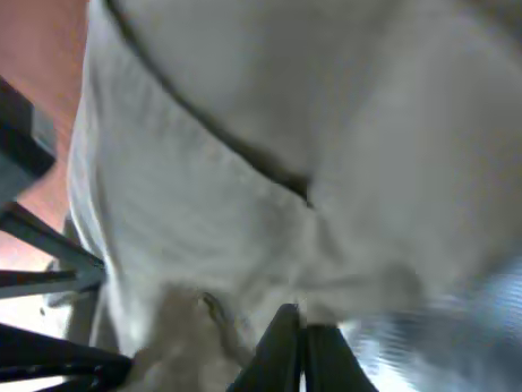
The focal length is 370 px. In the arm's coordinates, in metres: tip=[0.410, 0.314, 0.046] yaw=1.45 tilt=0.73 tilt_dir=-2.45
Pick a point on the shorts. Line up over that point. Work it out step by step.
Shorts: pixel (229, 188)
Where the gripper would land: (384, 282)
Error right in the image ≈ -0.081 m
Error up in the image ≈ 0.037 m
Image right, in the arm's axes = (cos(yaw), sin(yaw)) = (cos(1.45), sin(1.45)) = (0.121, 0.993)
Image up, in the arm's axes = (-sin(yaw), cos(yaw)) = (-0.993, 0.121)
Move = error right * image right + error up * image up = -0.081 * (0.121, 0.993) + 0.037 * (-0.993, 0.121) = (-0.047, -0.076) m
Goal = tip + move = (0.410, 0.314) + (-0.047, -0.076) = (0.363, 0.238) m
Distance to move = sqrt((-0.047)^2 + (-0.076)^2) = 0.089 m
Lined up already (within 0.02 m)? 0.089 >= 0.02, so no
